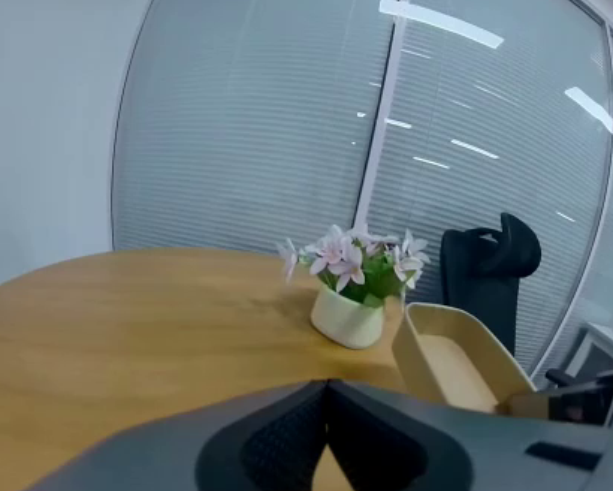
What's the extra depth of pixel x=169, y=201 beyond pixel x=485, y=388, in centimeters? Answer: 63.0
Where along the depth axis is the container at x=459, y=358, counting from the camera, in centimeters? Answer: 20.2
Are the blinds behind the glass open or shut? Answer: The blinds behind the glass are shut.
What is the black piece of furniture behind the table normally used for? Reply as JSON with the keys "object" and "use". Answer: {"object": "office chair", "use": "sitting on"}
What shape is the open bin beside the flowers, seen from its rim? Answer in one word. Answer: Rectangular
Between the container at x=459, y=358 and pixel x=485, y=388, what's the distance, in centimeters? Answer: 4.5
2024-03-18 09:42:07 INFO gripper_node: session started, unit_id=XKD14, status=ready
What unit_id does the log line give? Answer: The unit_id is XKD14
